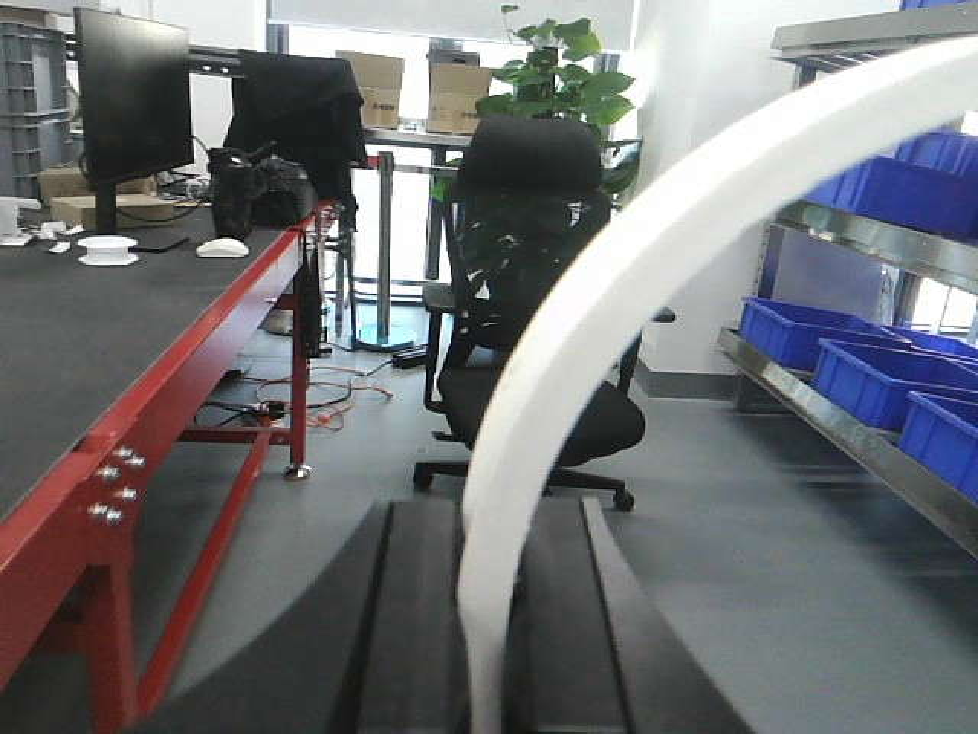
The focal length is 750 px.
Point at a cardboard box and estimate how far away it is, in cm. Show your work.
Position in the image: (456, 84)
Endpoints: (456, 133), (460, 65)
Size in pixels = √((460 − 456)² + (133 − 65)²) = 68 px
Real size ≈ 26.6 cm
Distance from the camera = focal length × real size ÷ size in pixels = 750 × 26.6 ÷ 68 = 293.4 cm
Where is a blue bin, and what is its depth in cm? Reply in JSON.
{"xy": [864, 378], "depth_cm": 207.2}
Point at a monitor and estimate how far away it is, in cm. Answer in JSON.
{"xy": [133, 60], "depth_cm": 148.0}
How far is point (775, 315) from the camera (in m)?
2.459
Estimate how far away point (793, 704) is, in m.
1.550
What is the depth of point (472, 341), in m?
2.128
